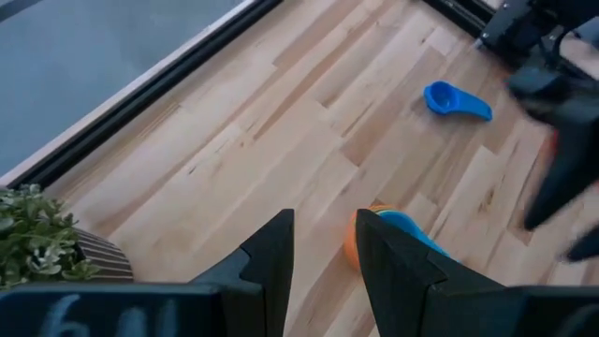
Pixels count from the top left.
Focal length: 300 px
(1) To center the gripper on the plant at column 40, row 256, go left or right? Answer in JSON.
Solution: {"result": "left"}
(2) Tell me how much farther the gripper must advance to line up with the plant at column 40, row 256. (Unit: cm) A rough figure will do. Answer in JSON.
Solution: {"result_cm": 5}
